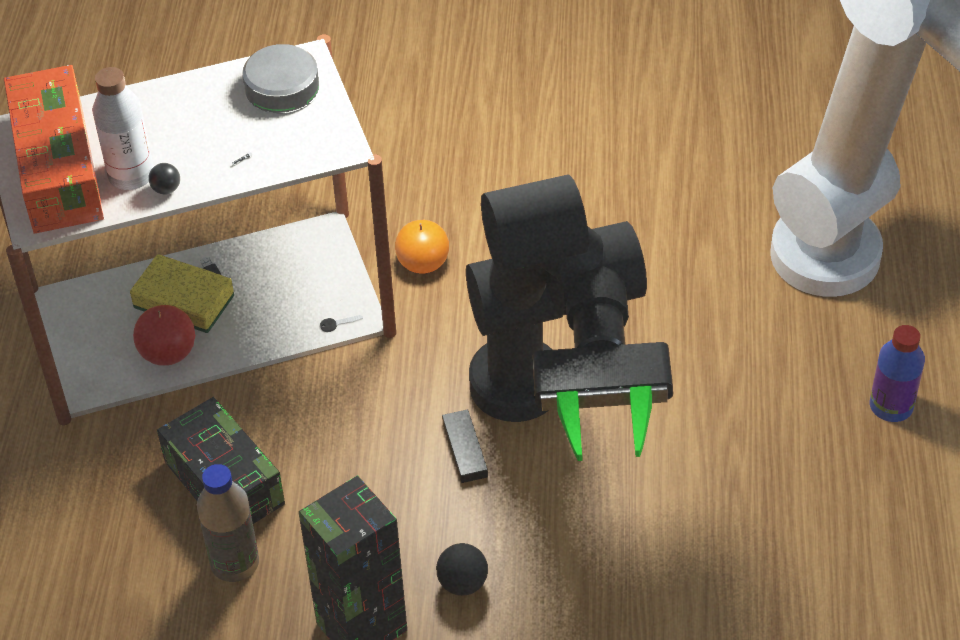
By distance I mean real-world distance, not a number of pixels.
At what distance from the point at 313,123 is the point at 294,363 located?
0.319m

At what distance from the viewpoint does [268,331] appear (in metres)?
2.406

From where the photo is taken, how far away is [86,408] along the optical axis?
2336 mm

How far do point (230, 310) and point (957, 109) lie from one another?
1.004m

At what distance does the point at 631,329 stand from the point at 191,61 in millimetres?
765

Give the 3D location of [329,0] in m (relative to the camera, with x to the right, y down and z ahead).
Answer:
(-0.214, -0.454, 2.813)

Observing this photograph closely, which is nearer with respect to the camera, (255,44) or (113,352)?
(113,352)

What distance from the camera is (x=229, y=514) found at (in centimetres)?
209.6

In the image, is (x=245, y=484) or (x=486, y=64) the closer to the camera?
(x=245, y=484)

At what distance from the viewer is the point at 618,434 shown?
2.303m

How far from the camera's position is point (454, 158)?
2.602 metres

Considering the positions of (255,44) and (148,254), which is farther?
(255,44)

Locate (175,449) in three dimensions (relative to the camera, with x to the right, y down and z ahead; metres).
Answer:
(-0.342, 0.146, 2.224)

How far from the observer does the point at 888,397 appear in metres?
2.276

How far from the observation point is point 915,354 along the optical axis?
2233 mm

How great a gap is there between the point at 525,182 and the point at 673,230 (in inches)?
8.13

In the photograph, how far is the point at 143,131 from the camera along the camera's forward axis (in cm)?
212.1
